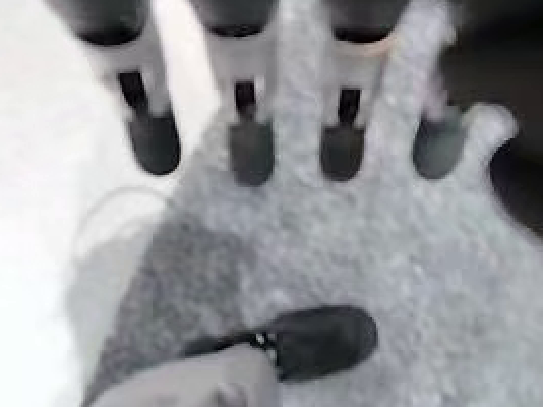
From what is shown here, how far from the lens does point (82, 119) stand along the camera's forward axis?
66.7cm

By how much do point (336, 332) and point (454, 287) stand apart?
0.131 metres

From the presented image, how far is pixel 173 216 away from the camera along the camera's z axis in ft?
2.138

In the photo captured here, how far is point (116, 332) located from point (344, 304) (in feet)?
0.766

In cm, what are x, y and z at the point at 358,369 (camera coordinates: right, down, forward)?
(8.8, 16.7, 62.2)

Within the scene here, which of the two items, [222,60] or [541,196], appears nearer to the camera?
[541,196]

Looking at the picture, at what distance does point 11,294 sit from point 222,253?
21.7 cm

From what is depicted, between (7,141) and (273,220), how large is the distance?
276mm

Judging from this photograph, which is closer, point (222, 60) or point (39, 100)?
point (222, 60)

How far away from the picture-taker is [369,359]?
2.040 feet

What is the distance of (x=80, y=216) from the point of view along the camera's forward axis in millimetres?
655

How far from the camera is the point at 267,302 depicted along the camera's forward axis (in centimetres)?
63.7

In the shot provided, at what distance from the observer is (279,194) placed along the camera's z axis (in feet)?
2.140

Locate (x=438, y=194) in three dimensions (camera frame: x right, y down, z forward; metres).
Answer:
(0.168, -0.009, 0.647)

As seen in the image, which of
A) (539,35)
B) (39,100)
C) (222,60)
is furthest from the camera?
(39,100)

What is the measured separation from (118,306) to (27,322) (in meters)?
0.094

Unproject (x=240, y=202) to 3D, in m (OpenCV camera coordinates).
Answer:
(-0.031, 0.000, 0.652)

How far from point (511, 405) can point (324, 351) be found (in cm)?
19.8

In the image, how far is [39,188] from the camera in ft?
2.164

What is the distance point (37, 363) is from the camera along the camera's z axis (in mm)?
636

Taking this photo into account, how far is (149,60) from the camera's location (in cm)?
13.6

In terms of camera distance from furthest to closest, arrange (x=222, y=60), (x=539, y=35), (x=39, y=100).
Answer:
1. (x=39, y=100)
2. (x=222, y=60)
3. (x=539, y=35)
